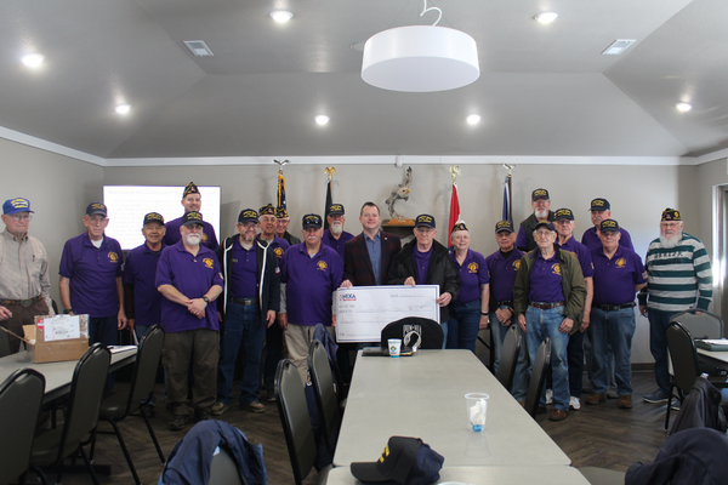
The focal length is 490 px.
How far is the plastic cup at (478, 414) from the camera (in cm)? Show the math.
Edges: (476, 392), (476, 431)
Physical size ≈ 15.0 cm
Size in pixels = 431 − 392 = 39 px
Depth = focal length × physical size ÷ size in pixels = 490 × 15.0 ÷ 39 = 188.5 cm
